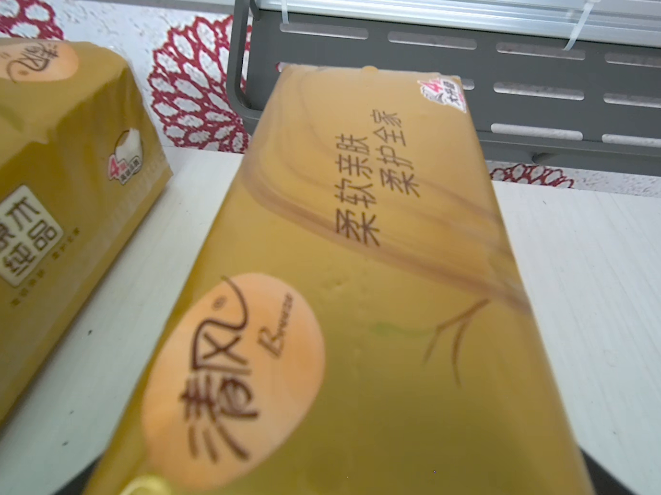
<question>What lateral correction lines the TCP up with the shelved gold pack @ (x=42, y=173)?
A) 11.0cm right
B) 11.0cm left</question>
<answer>B)</answer>
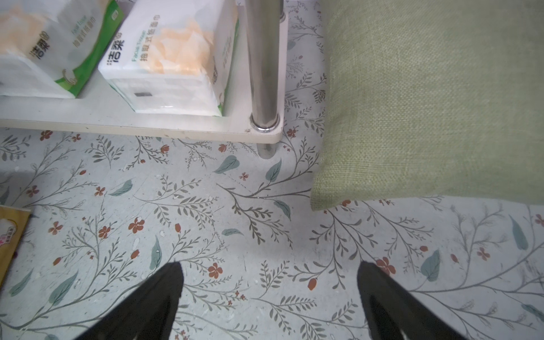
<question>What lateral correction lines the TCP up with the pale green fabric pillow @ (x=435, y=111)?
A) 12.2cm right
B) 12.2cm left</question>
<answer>A)</answer>
